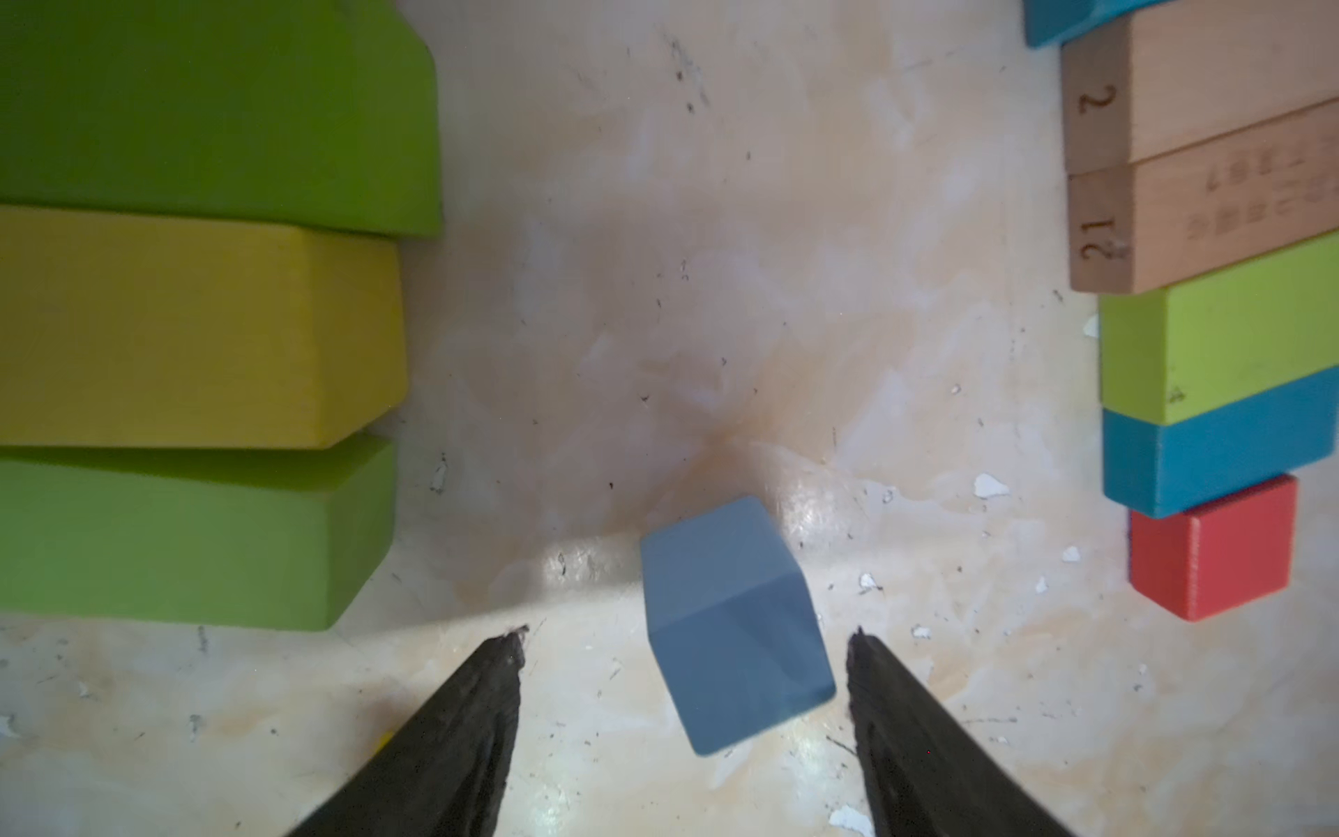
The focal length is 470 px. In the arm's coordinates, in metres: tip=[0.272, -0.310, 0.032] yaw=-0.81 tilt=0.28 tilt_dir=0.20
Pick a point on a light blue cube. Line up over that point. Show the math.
Light blue cube: pixel (732, 623)
Where the gripper would land: (674, 665)
Error right in the image ≈ 0.010 m
Error up in the image ≈ 0.014 m
Image right, in the arm's axes = (cos(yaw), sin(yaw)) = (cos(-0.81), sin(-0.81)) = (0.689, -0.724)
Image up, in the arm's axes = (-sin(yaw), cos(yaw)) = (0.724, 0.689)
Move = error right × image right + error up × image up = 0.010 × (0.689, -0.724) + 0.014 × (0.724, 0.689) = (0.017, 0.002) m
New position = tip + move = (0.272, -0.310) + (0.017, 0.002) = (0.289, -0.308) m
Length of the move = √(0.017² + 0.002²) = 0.017 m
Lined up already (within 0.02 m)? 0.017 < 0.02, so yes
